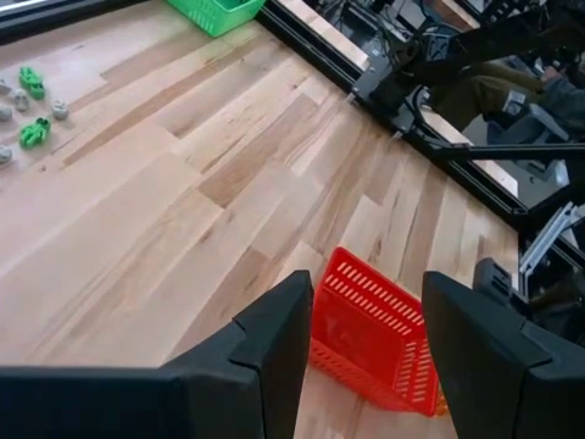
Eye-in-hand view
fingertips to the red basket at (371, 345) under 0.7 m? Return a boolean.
true
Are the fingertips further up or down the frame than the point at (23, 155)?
down
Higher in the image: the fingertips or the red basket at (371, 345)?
the fingertips
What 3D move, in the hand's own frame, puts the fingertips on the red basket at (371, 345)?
right by 0.027 m, then down by 0.221 m, then forward by 0.267 m
